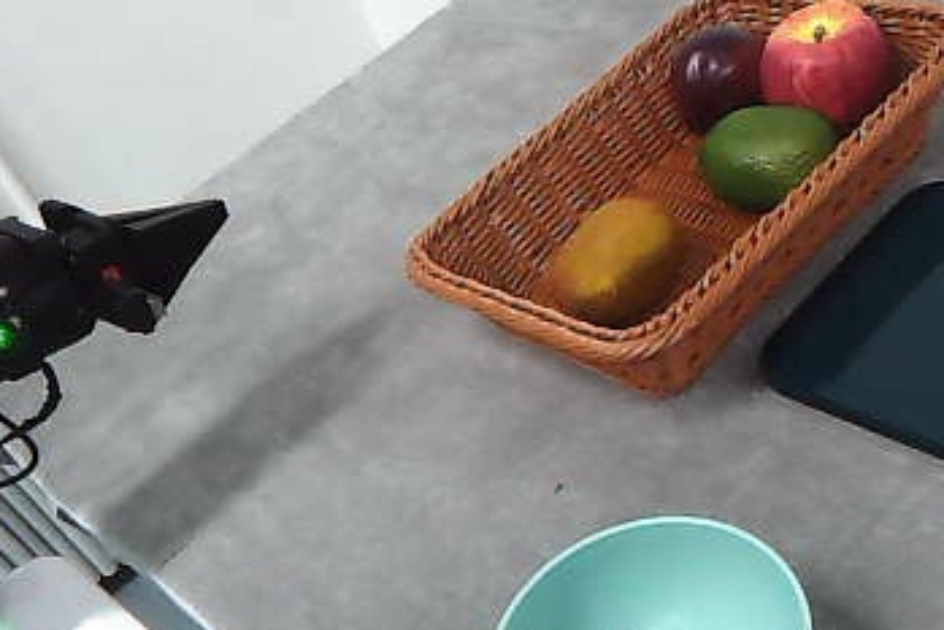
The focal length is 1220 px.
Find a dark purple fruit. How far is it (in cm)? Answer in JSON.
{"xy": [712, 71], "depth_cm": 68.1}
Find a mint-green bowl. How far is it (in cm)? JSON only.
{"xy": [707, 604], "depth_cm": 47.8}
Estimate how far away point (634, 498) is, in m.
0.56
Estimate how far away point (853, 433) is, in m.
0.54
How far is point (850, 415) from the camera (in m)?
0.55
